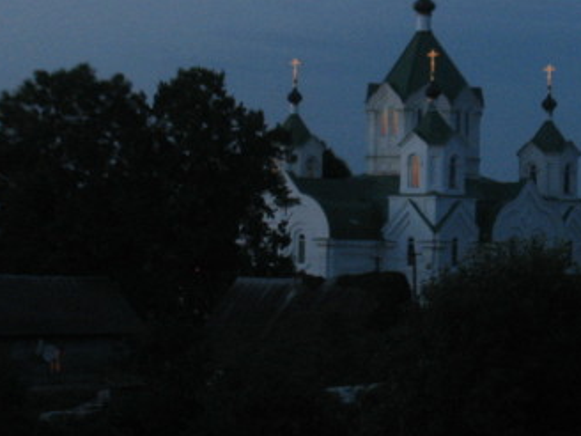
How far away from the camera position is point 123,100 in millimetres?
49650

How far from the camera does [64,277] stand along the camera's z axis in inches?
1780

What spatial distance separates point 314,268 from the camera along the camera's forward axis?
74123 mm

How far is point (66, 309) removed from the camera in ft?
142

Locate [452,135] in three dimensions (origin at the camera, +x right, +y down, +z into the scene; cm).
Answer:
(797, -404, 7349)

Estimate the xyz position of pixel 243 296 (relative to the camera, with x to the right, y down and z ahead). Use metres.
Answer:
(-1.45, 2.45, 47.14)

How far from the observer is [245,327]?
43619mm

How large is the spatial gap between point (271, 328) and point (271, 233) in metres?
8.77

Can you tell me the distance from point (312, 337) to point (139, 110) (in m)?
15.5

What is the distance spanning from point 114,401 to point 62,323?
11.2 meters

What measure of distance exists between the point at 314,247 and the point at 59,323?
3286 centimetres

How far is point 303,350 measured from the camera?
107 feet

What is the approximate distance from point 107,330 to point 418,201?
32.4 metres

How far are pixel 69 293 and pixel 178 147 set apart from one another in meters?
7.19

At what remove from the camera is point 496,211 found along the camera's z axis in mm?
76584

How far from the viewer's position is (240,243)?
50.0 metres

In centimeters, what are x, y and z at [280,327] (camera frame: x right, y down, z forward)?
(-27, 305, 4240)

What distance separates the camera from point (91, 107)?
49.7m
